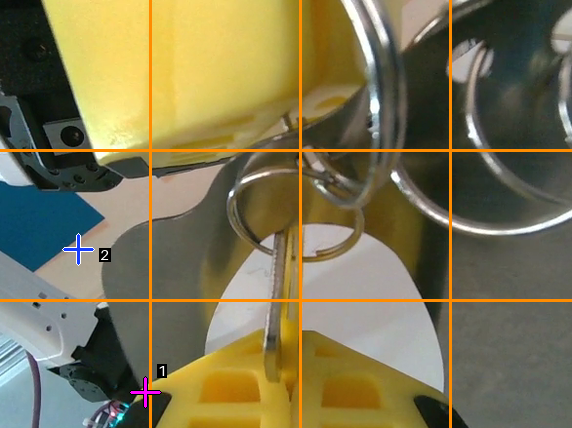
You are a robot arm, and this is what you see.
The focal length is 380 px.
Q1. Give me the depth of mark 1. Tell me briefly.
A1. 65 millimeters, roughly.

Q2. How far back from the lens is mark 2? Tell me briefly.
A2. Mark 2 sits about 712 millimeters away.

